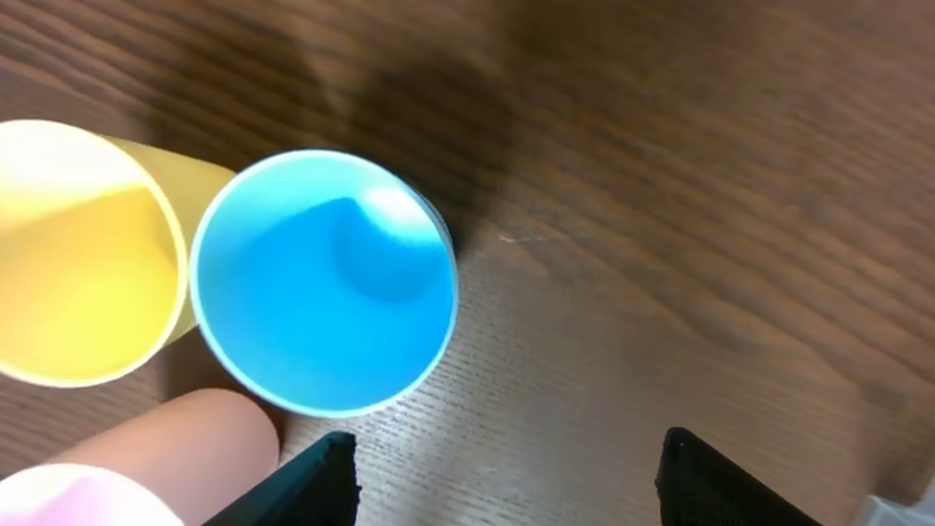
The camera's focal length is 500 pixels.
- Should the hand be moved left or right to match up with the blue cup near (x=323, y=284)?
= left
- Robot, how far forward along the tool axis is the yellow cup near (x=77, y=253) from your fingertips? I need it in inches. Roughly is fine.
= 4
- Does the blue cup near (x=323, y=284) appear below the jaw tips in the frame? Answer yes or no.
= No.
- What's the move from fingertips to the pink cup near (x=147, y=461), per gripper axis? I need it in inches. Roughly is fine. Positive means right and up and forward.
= -5, -2, +2
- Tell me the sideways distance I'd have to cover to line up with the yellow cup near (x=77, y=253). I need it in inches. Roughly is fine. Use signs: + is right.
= -6
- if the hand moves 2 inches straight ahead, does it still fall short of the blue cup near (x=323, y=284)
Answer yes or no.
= Yes.
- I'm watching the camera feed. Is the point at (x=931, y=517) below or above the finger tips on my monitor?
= Below.
